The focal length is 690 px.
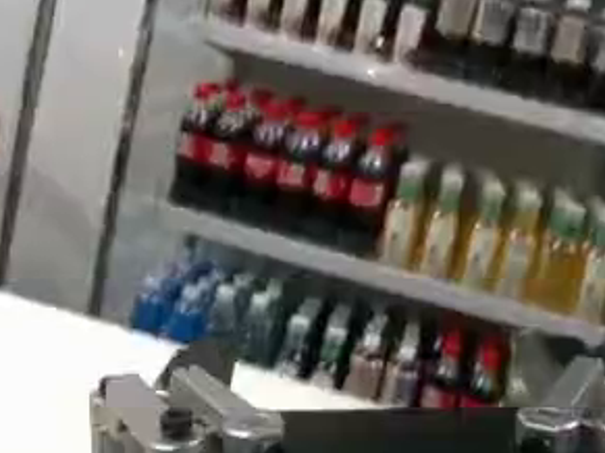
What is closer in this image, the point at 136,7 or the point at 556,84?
the point at 556,84

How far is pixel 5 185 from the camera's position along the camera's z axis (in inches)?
82.58

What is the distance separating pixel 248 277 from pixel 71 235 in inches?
33.45

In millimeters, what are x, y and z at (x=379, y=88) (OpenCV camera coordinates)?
(181, -320, 1576)

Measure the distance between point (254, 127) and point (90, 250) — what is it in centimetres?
94.3

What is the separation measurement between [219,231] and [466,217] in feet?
1.531

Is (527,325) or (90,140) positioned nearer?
(527,325)

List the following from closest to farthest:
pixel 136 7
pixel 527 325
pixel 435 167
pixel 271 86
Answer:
pixel 527 325
pixel 435 167
pixel 271 86
pixel 136 7

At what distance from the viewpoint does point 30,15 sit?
2004 mm

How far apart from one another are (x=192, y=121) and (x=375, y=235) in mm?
414

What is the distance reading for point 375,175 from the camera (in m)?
1.273

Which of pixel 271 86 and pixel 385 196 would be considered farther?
pixel 271 86

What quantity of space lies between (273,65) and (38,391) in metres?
1.231

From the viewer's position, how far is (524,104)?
118.1 cm

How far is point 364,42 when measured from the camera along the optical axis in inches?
49.68

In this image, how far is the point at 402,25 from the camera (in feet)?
4.061

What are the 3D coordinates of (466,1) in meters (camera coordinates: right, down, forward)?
(0.299, -0.409, 1.214)

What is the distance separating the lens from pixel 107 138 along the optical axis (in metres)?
1.999

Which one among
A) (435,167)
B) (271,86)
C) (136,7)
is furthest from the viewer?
(136,7)

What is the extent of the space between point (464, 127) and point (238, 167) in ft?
1.847

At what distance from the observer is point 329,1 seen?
1.261 meters

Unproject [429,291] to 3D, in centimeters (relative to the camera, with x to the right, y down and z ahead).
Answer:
(23.2, 11.8, 124.0)

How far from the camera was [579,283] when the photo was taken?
48.10 inches
